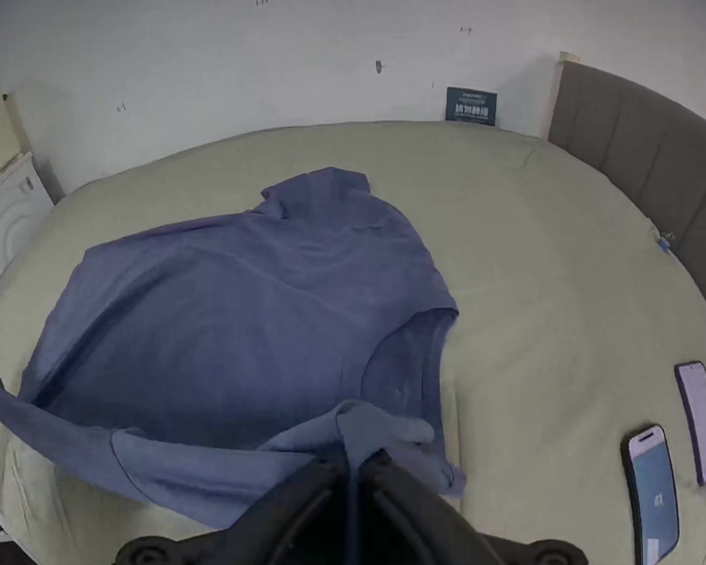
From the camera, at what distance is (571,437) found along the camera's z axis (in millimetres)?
176

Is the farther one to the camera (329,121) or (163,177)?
(329,121)

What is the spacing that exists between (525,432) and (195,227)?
0.48 meters

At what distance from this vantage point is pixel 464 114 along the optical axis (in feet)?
2.73

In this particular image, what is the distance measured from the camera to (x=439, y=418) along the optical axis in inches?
8.15

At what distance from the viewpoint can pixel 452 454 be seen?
18.6 centimetres

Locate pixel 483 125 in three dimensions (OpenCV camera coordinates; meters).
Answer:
(0.423, -0.538, 0.805)

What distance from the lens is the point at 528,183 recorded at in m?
0.47

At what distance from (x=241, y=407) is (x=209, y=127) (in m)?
1.02

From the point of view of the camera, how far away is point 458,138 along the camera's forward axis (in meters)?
0.67

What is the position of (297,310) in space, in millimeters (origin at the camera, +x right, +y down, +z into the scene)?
(-57, 28, 287)

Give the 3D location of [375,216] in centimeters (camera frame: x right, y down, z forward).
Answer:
(2.9, -8.8, 37.2)

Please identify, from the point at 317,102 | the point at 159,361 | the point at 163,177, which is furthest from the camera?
the point at 317,102

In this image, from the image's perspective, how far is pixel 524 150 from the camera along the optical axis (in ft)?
2.02

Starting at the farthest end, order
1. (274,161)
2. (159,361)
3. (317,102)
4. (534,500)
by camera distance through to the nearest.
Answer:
(317,102) > (274,161) > (159,361) > (534,500)

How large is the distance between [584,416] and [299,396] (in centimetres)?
26.9

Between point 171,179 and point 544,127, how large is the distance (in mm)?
1205

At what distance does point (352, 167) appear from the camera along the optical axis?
540mm

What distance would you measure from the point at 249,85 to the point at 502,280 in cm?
96.2

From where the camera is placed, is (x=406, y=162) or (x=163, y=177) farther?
(x=163, y=177)

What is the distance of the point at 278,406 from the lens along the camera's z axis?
8.70 inches

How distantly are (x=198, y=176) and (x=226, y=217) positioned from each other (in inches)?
13.69

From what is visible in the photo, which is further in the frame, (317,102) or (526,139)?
(317,102)
